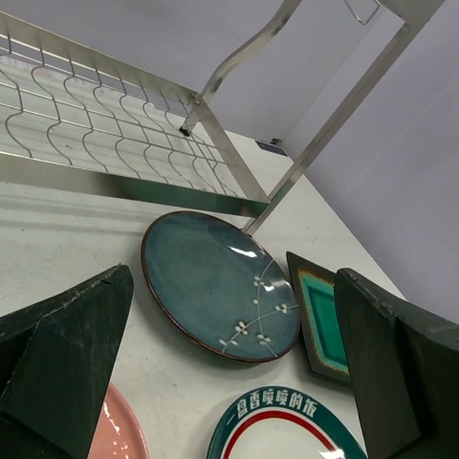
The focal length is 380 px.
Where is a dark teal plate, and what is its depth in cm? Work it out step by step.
Location: (214, 281)
Endpoints: (154, 221), (285, 352)
Apparent size = √((285 − 154)² + (352 − 221)²) = 185 px
Physical size ≈ 20.6 cm
Distance from the camera = focal length × physical size / apparent size = 380 × 20.6 / 185 = 42.3 cm
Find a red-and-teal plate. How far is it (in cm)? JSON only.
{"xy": [273, 423], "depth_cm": 35.2}
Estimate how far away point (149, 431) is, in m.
0.292
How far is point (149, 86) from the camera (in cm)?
62.1
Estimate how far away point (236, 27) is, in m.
0.713
